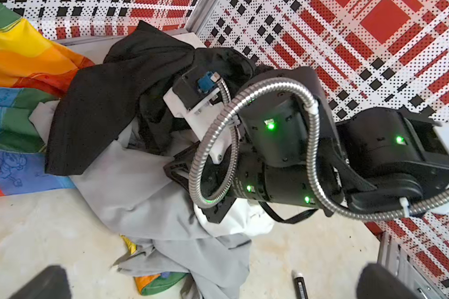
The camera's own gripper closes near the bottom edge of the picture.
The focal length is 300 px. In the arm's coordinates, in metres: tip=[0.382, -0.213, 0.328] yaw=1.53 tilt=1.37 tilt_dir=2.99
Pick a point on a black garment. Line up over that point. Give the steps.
Black garment: pixel (118, 89)
Where the gripper would land: below the picture
Error right in the picture ≈ -0.041 m
Error up in the picture ≈ 0.303 m
Picture right, in the arm's axes = (cos(yaw), sin(yaw)) = (cos(1.53), sin(1.53)) = (0.041, 0.999)
Picture up, in the arm's axes = (-sin(yaw), cos(yaw)) = (-0.999, 0.041)
Move = error right * picture right + error up * picture up = -0.041 * (0.041, 0.999) + 0.303 * (-0.999, 0.041) = (-0.304, -0.029) m
Target = tip + move = (0.382, -0.213) + (-0.304, -0.029) = (0.078, -0.242) m
Length of the move = sqrt((-0.304)^2 + (-0.029)^2) = 0.305 m
Lined up before moving (within 0.02 m)? 0.305 >= 0.02, so no
